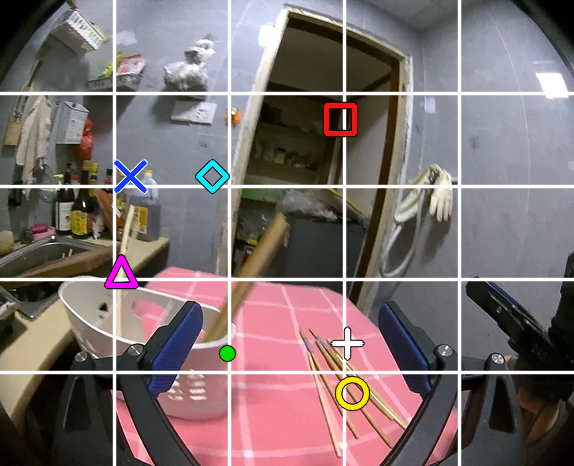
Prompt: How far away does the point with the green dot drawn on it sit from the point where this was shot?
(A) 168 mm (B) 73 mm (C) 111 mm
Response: A

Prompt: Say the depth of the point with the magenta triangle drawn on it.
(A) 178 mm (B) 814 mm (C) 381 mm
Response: A

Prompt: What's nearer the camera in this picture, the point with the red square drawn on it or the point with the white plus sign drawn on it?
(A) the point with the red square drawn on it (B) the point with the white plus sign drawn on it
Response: B

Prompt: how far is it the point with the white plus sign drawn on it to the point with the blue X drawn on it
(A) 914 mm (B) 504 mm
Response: A

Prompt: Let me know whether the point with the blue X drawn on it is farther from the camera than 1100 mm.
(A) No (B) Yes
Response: A

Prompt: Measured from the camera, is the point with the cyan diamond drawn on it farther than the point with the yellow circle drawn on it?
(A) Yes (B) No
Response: A

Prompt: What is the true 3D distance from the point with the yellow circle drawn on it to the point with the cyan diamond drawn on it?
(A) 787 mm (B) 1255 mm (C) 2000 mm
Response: A

